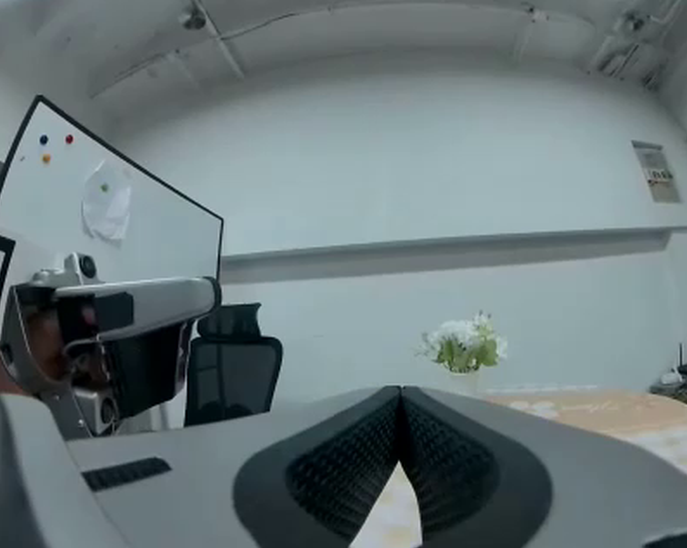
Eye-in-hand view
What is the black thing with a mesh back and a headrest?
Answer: an office chair
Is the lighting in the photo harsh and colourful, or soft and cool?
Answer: soft and cool
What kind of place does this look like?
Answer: an indoor room, like an office or lab
What is the depth value of pixel x=390, y=83?
Answer: Close to 5.2 ft.
For this image, determine the depth of the vase near x=462, y=365.
Answer: It's roughly 1.4 ft from the lens.
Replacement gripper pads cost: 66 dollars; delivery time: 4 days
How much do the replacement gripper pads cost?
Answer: 66 dollars
